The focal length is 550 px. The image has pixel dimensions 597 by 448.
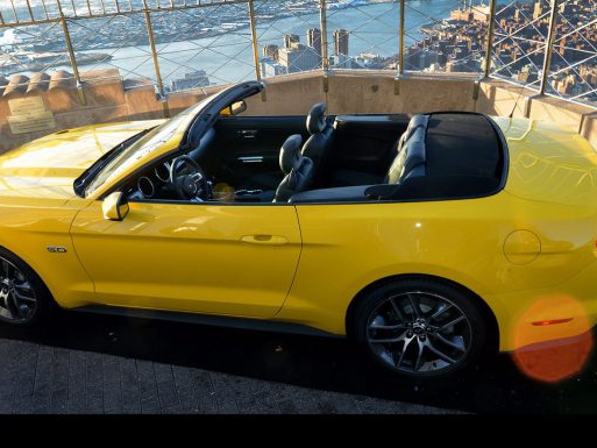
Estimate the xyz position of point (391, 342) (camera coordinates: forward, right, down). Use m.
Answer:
(3.29, 0.55, 0.71)

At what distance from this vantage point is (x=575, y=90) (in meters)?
5.31

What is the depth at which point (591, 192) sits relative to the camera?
297 cm

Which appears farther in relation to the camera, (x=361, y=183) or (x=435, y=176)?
(x=361, y=183)

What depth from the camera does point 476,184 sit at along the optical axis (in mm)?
2966

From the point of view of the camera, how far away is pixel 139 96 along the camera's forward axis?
6.29 m

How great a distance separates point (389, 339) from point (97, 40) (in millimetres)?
4924

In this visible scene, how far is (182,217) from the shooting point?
331cm

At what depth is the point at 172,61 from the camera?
21.1 ft

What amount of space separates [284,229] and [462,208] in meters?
0.97

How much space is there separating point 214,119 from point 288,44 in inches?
132

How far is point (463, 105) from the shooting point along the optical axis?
632 cm

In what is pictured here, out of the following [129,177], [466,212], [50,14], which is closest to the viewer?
[466,212]

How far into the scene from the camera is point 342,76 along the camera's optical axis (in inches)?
262

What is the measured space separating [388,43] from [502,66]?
1.35m

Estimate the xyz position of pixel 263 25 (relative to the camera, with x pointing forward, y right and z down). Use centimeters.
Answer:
(656, -41, -236)

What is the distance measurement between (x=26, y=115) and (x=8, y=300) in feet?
9.02

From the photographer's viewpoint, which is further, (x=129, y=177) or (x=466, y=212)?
(x=129, y=177)

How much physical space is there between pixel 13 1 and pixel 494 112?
5.32 m

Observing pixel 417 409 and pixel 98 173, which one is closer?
pixel 417 409

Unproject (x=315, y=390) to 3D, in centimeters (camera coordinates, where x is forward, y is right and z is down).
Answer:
(337, 11, 102)

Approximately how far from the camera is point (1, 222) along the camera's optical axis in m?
3.67

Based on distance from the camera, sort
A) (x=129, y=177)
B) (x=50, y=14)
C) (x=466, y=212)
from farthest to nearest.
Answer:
1. (x=50, y=14)
2. (x=129, y=177)
3. (x=466, y=212)
